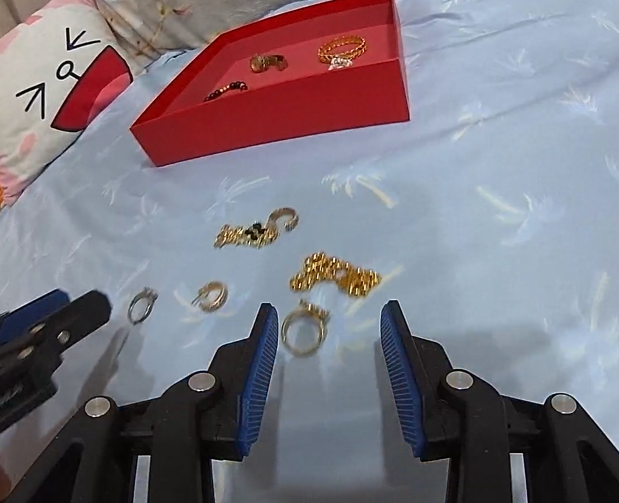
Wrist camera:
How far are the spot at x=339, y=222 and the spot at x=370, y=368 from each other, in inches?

approx. 3.3in

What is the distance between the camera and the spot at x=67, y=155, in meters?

approx. 0.487m

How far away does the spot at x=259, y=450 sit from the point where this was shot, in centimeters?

approx. 12.7cm

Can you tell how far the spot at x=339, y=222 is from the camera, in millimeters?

approx. 193mm

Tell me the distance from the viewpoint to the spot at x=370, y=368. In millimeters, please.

approx. 136mm

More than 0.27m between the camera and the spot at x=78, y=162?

yes

